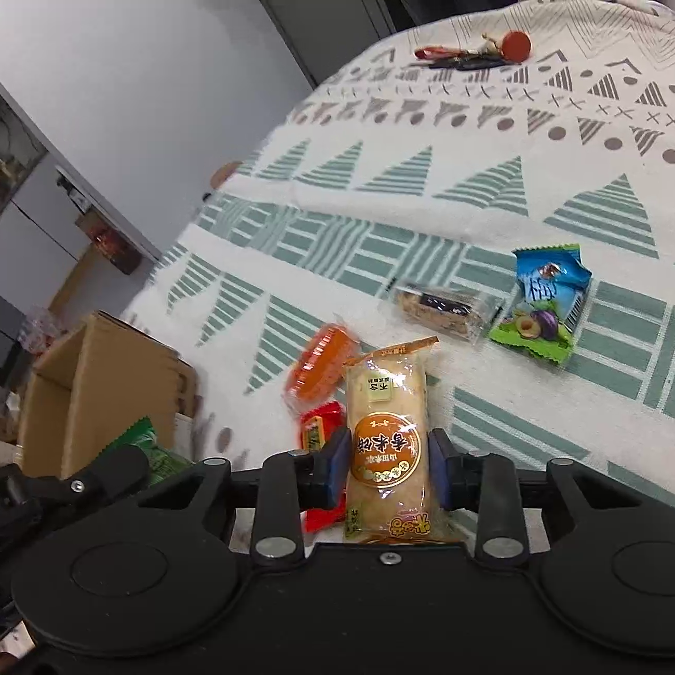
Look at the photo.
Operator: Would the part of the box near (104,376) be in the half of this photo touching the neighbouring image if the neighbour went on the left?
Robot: Yes.
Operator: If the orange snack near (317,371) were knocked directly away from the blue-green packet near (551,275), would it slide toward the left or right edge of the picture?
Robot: Left.
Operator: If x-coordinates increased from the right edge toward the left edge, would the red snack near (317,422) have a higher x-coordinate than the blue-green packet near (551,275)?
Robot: Yes.
